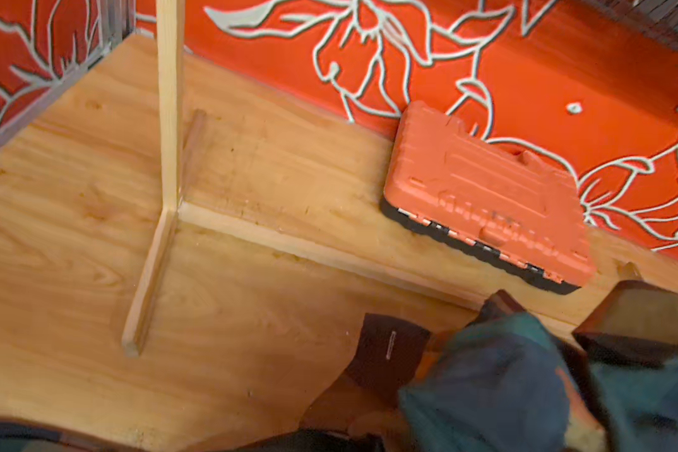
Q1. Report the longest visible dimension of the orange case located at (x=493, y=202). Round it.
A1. Somewhere around 26 centimeters.

